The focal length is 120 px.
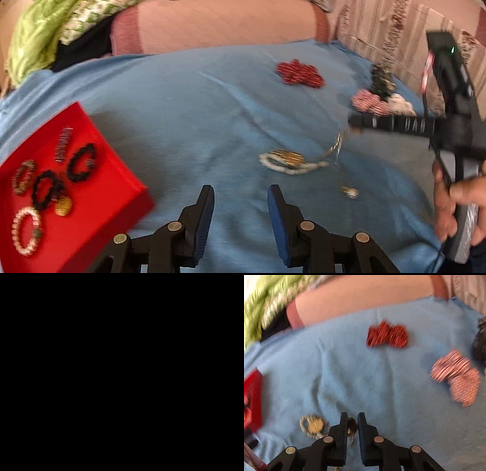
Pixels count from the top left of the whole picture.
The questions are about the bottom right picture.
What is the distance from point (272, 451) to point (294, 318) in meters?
0.575

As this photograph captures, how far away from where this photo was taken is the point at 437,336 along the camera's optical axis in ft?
0.773

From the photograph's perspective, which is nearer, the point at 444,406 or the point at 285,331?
the point at 444,406

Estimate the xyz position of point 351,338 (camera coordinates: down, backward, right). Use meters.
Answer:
(-0.088, -0.303, -0.033)

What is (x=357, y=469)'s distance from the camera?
11.2 centimetres

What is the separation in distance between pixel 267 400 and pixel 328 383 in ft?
0.604

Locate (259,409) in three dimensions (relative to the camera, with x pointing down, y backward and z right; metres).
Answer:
(0.086, -0.209, -0.261)

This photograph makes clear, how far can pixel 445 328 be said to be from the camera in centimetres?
24.7

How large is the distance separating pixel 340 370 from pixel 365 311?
0.301 meters

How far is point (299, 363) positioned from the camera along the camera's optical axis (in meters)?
0.291

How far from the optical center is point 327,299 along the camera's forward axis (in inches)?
17.05

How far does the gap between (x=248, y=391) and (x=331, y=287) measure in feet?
1.689

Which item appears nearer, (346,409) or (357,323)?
(346,409)

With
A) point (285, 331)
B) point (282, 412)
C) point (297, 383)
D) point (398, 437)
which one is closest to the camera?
point (398, 437)

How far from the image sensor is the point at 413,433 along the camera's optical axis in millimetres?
131

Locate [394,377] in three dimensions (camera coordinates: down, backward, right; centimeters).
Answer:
(0.7, -19.7, 4.8)

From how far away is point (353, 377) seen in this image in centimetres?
21.6

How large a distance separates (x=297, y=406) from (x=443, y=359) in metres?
0.272

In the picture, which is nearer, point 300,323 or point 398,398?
point 398,398

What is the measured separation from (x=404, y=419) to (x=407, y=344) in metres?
0.156

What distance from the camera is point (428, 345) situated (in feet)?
0.738

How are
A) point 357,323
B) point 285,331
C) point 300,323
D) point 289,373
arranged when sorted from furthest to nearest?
point 285,331
point 300,323
point 357,323
point 289,373

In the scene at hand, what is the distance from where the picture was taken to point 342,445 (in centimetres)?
7.0
